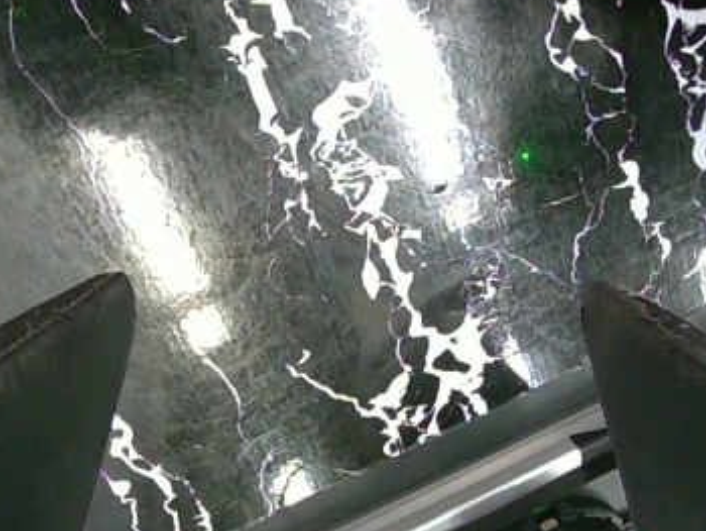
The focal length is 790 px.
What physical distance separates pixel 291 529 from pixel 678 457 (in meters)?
0.28

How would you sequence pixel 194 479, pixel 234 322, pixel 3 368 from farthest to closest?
pixel 194 479 > pixel 234 322 > pixel 3 368

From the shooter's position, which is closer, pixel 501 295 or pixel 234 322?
pixel 234 322

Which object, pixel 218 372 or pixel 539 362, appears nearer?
pixel 218 372

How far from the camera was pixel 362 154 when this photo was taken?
280mm

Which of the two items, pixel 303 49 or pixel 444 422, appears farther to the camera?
pixel 444 422

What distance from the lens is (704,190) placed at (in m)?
0.33

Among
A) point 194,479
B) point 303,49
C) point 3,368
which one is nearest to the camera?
point 3,368

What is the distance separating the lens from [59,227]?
0.26 meters

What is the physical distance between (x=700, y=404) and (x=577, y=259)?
0.744 feet

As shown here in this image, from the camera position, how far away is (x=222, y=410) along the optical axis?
0.31 meters

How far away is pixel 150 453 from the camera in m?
0.31

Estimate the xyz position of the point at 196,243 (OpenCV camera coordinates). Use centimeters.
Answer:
(-5.5, -0.8, 27.8)

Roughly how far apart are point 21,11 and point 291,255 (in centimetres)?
12.1

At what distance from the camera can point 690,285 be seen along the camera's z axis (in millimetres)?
345

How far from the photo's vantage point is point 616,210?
319mm

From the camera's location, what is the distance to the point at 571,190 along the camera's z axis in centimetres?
30.9

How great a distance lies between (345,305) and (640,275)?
130mm

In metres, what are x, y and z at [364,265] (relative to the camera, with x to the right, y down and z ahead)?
(0.004, 0.000, 0.299)

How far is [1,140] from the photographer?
0.810ft

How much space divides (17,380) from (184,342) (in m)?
0.19

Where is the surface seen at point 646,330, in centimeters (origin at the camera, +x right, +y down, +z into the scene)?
(4.5, 1.0, 12.2)

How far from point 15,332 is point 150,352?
18.0 centimetres
